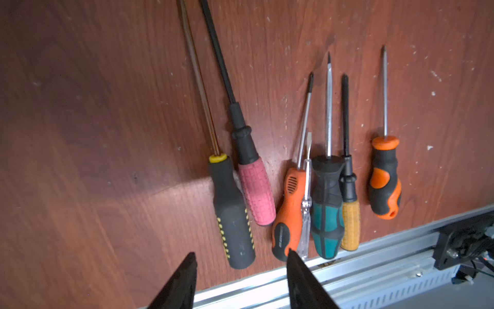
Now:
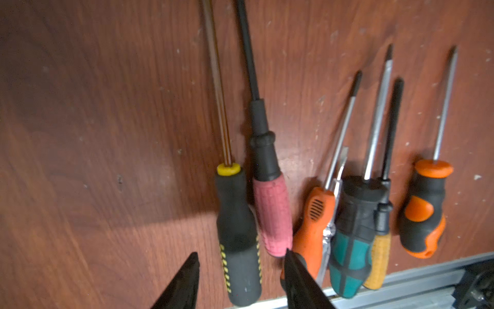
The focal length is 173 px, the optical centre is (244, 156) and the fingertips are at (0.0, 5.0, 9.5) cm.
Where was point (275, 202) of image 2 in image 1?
[256, 180]
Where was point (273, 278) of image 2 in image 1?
[267, 251]
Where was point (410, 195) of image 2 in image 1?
[372, 167]
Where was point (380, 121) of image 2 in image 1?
[331, 109]
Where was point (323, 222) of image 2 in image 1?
[298, 194]
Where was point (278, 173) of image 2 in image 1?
[256, 157]
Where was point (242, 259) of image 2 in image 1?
[235, 228]
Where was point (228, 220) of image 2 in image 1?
[222, 197]
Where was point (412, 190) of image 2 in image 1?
[373, 163]
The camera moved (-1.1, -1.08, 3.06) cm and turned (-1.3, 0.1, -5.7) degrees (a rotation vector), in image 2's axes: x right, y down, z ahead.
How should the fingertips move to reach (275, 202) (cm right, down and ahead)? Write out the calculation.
In image 1: (256, 180)
Lens distortion: small
With the camera's turn undone = (256, 180) rotated by (1.3, -0.1, 5.7) degrees = (253, 177)
Shift in y = 177 - 202 = -25 px
Pixels from centre = 177 - 156 = 21 px
Depth = (focal length × move down - pixels from centre × move ahead) / shift = (173 × (-1.08) - 21 × 3.06) / (-25) = (-186.84 - 64.26) / (-25) = -251.1 / (-25) = 10.0 cm
Right of the camera ≈ 1.8 cm
Down from the camera ≈ 2.5 cm
Offset = (right, down, depth) - fingertips = (1.8, 2.5, 10.0) - (0.0, 5.0, 9.5) = (1.8, -2.5, 0.5) cm
Would the fingertips close on that exact spot? no
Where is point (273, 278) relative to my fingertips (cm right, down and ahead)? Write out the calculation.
In image 1: (267, 251)
Lens distortion: small
With the camera's turn undone = (267, 251) rotated by (1.3, -0.1, 5.7) degrees = (257, 248)
Shift in y = 248 - 278 = -30 px
Pixels from centre = 248 - 156 = 92 px
Depth = (focal length × move down - pixels from centre × move ahead) / shift = (173 × (-1.08) - 92 × 3.06) / (-30) = (-186.84 - 281.52) / (-30) = -468.36 / (-30) = 15.6 cm
Right of the camera ≈ 2.7 cm
Down from the camera ≈ 10.2 cm
Offset = (right, down, depth) - fingertips = (2.7, 10.2, 15.6) - (0.0, 5.0, 9.5) = (2.7, 5.2, 6.1) cm
Would the fingertips close on that exact spot? no
